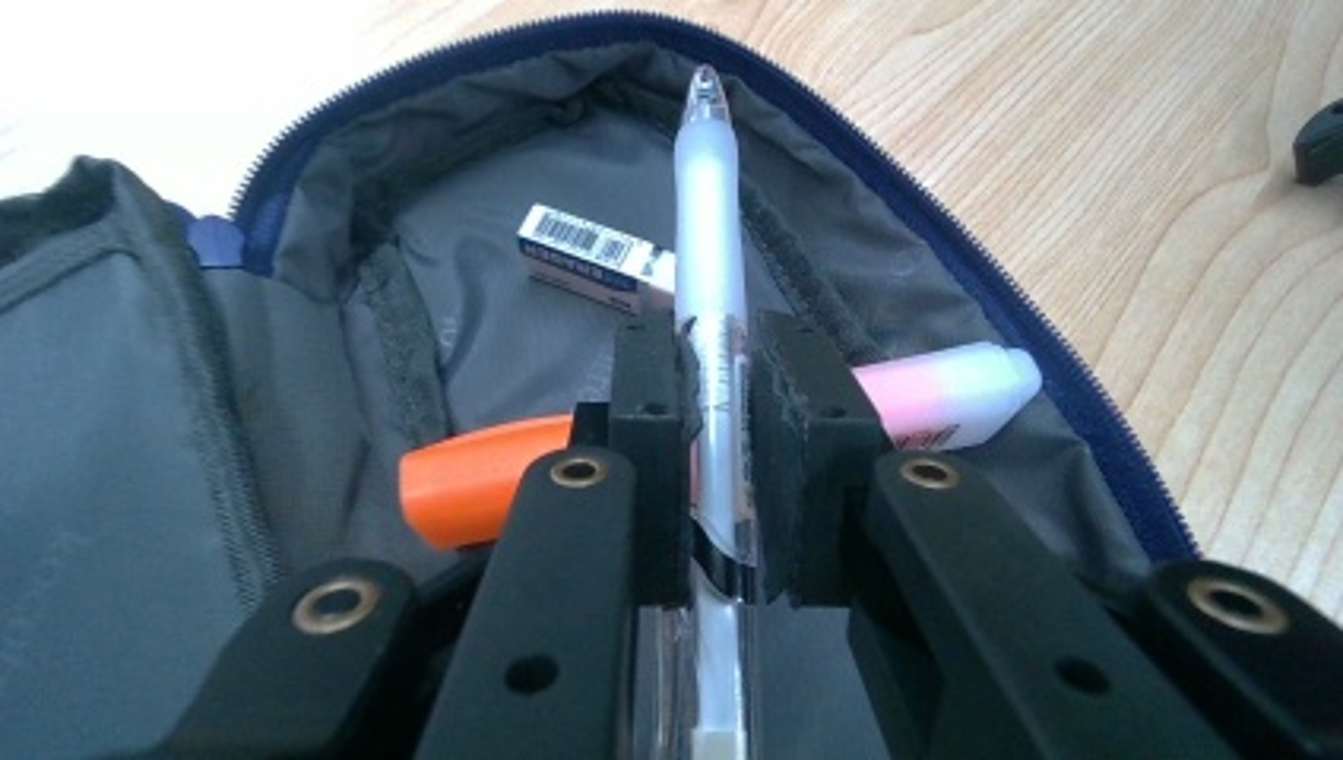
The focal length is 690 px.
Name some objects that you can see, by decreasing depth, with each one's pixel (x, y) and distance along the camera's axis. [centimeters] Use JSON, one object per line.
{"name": "small white box", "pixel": [625, 273], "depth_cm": 15.4}
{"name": "pink highlighter", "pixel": [958, 397], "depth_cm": 13.0}
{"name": "orange marker", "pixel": [457, 492], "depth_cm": 11.8}
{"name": "black plastic object", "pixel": [815, 435], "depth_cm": 9.4}
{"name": "black plastic object", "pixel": [983, 644], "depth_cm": 6.1}
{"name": "black plastic object", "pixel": [540, 666], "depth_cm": 6.1}
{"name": "black plastic object", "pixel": [1265, 666], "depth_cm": 6.1}

